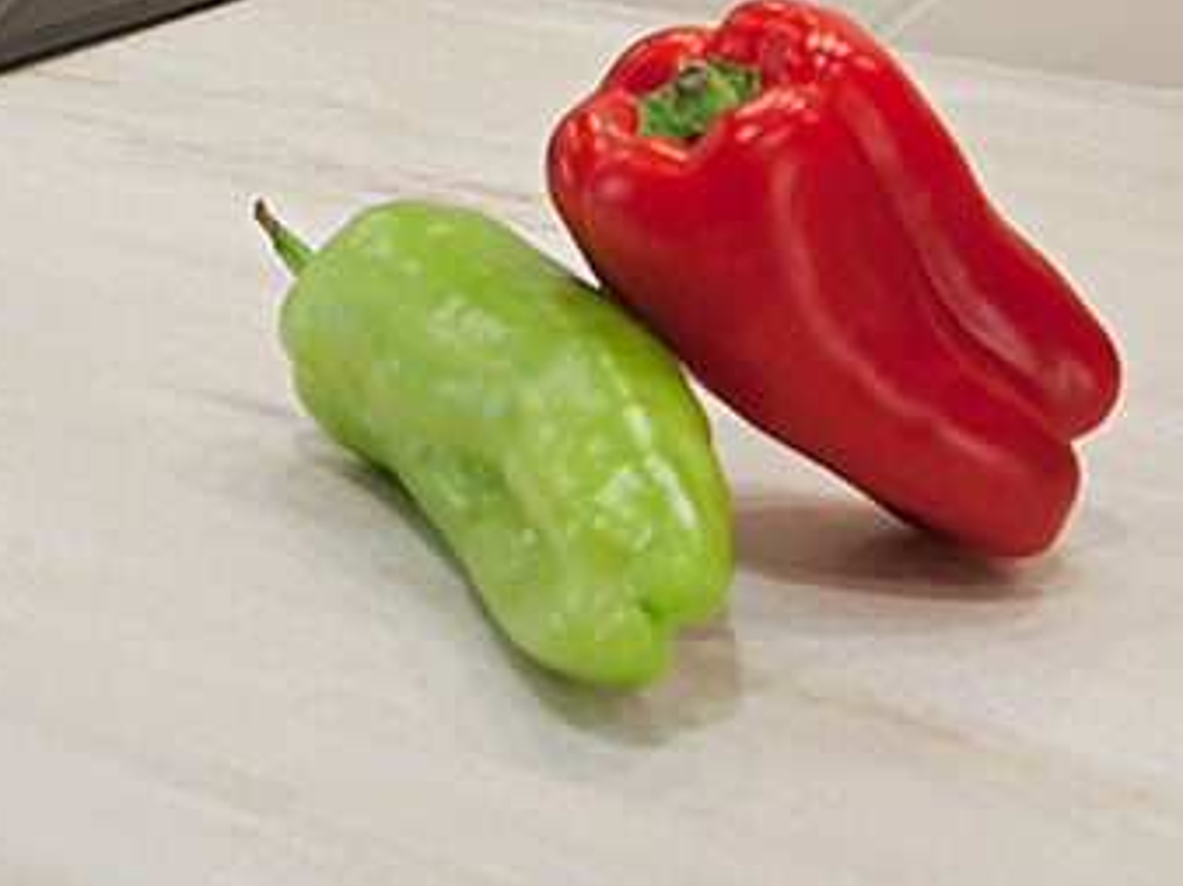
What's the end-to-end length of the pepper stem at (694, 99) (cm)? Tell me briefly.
Probably 2.7 centimeters.
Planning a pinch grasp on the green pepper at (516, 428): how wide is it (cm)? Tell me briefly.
Something like 5.5 centimeters.
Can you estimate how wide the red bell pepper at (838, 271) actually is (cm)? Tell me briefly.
I'd put it at 6.9 centimeters.
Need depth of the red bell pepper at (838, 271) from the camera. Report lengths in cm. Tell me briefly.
It's 87.8 centimeters away.
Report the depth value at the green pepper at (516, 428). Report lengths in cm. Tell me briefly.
About 86.4 centimeters from the camera.
